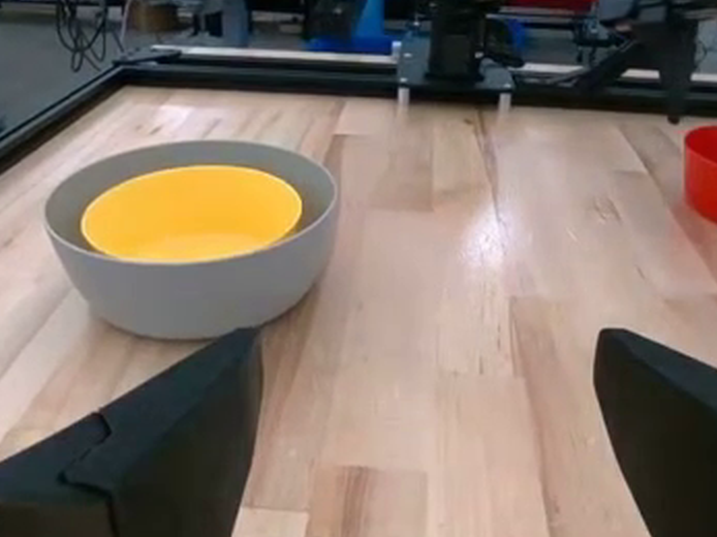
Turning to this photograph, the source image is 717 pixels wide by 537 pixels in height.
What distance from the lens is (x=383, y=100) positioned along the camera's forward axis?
0.72 metres

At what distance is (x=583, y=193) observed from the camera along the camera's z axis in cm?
52.6

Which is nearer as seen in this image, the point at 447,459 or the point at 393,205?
the point at 447,459

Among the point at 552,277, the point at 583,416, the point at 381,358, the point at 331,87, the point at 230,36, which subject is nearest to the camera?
the point at 583,416

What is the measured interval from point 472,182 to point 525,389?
9.66 inches

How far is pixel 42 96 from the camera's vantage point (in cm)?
324.7

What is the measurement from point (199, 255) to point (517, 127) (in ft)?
1.25

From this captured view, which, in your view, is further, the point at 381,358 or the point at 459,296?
the point at 459,296

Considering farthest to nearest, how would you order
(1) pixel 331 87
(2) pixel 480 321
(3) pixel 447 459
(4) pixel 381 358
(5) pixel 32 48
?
(5) pixel 32 48 > (1) pixel 331 87 > (2) pixel 480 321 > (4) pixel 381 358 > (3) pixel 447 459

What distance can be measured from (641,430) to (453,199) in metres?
0.42

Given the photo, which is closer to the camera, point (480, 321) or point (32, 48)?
point (480, 321)

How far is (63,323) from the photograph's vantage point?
36.2 centimetres

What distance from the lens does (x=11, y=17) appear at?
4.64m

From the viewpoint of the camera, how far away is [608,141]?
24.88 inches

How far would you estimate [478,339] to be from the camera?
360 mm

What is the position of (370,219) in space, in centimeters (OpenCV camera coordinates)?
(0.9, -3.5, 47.7)

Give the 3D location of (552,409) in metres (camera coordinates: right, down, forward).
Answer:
(0.092, 0.066, 0.314)

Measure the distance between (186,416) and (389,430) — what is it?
234mm

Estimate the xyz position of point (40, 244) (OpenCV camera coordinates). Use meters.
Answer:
(-0.204, -0.016, 0.431)

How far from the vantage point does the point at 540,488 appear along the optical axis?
0.28 metres

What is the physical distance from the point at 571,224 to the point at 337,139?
23.3 cm

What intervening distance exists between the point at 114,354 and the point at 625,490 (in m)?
0.25

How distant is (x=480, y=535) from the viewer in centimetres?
25.5
